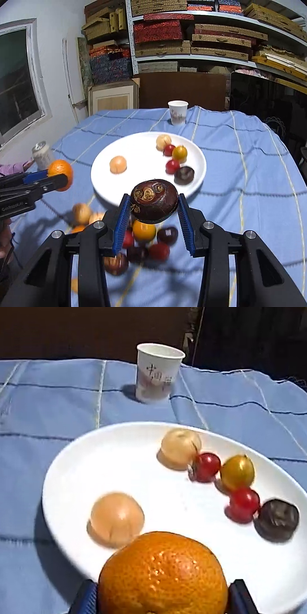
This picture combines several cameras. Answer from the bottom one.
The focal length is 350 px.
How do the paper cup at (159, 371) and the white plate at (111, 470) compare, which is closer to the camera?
The white plate.
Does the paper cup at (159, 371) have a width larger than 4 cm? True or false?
True.
